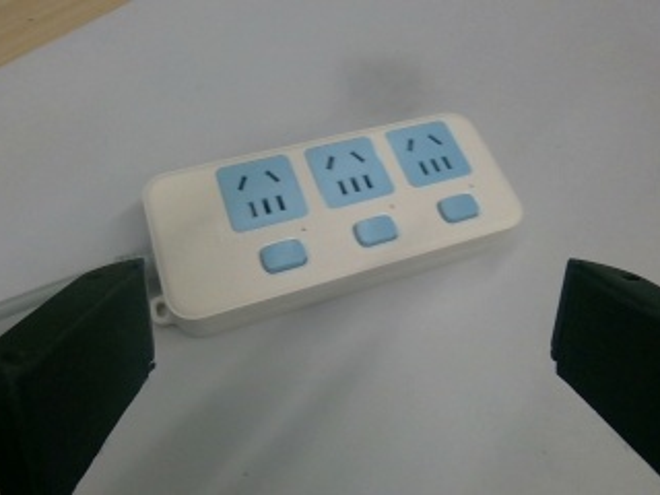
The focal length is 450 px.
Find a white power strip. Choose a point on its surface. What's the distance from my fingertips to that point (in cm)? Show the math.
Where the fingertips would meet: pixel (352, 273), depth ~ 11.2 cm
White power strip: pixel (291, 223), depth ~ 19.3 cm
Ahead = object depth - fingertip depth = 19.3 - 11.2 = 8.1 cm
Right of the fingertips ~ -1.8 cm
Down from the fingertips ~ -1.7 cm
Total distance = sqrt(ahead**2 + right**2 + down**2) = sqrt(8.1**2 + (-1.8)**2 + (-1.7)**2) = 8.5 cm
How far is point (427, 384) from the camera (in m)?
0.198
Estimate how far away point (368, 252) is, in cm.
19.1
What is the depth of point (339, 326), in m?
0.206
